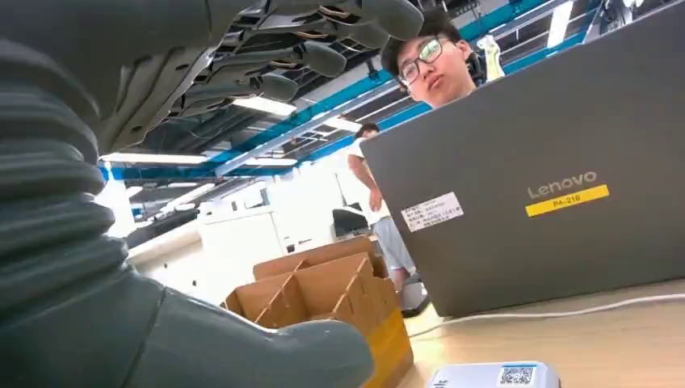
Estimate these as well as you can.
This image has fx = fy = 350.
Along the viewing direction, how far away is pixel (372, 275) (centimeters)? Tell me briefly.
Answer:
Somewhere near 31.7 cm.
